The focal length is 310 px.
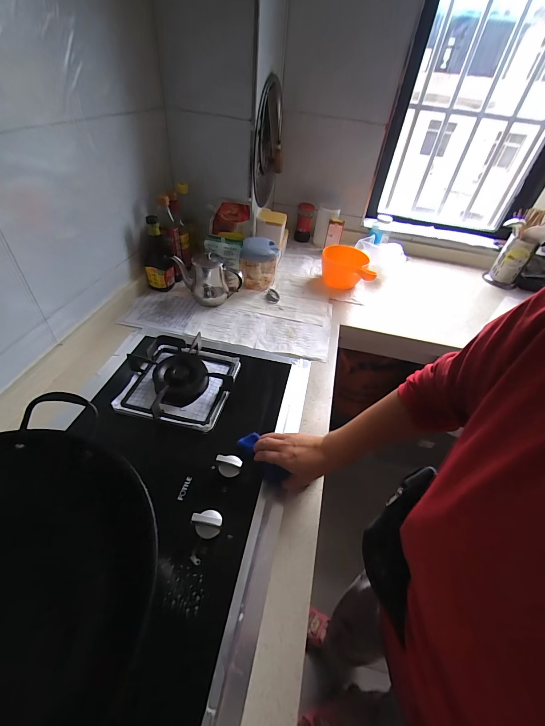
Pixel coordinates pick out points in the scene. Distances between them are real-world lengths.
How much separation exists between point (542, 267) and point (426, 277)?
44.5 centimetres

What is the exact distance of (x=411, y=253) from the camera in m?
1.264

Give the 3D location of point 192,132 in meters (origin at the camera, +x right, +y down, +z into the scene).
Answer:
(-0.220, -0.634, 0.859)

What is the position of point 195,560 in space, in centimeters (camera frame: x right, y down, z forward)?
(-11.1, 28.3, 44.8)

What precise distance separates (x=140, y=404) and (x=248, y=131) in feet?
2.584

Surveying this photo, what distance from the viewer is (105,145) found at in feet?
2.237

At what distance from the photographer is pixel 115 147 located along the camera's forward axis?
705 millimetres

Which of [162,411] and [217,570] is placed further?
[162,411]

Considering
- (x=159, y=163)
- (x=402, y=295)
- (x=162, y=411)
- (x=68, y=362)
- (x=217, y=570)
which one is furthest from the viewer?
(x=402, y=295)

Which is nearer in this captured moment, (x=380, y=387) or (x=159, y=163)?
(x=159, y=163)

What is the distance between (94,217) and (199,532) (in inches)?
28.54

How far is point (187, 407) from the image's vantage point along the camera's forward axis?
0.627m

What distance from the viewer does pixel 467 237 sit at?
129.1 centimetres

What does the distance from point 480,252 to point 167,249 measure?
47.66 inches

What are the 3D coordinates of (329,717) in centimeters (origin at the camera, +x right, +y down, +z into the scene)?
(15.6, 97.5, 85.9)

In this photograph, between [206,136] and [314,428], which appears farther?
[206,136]

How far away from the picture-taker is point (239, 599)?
0.425 m

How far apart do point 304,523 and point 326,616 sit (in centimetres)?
75.5

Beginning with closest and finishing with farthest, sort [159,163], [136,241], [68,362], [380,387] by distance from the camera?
[68,362] → [136,241] → [159,163] → [380,387]

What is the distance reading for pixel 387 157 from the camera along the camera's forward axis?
120.8 centimetres

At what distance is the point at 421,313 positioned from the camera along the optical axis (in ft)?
3.704

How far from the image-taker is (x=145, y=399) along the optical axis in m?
0.635

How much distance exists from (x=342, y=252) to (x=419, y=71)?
26.08 inches
